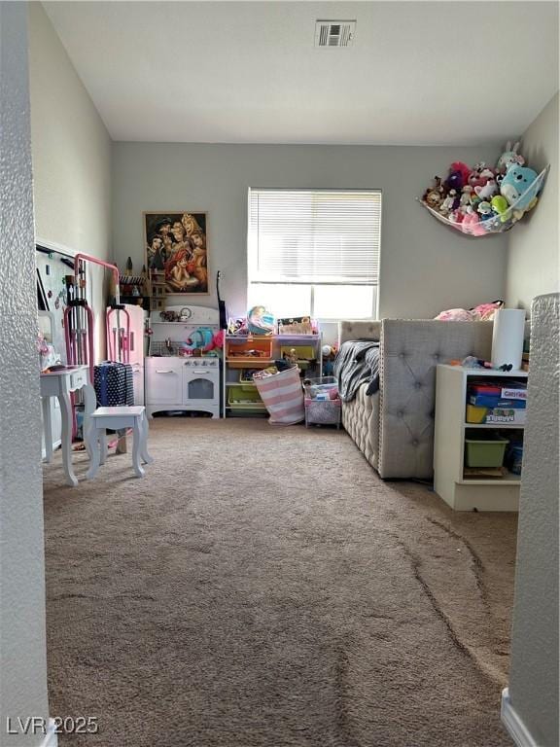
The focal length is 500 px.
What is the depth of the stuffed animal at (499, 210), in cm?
450.4
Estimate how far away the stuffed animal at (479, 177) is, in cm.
471.9
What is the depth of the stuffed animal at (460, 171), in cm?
480.1
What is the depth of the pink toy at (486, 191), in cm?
463.3
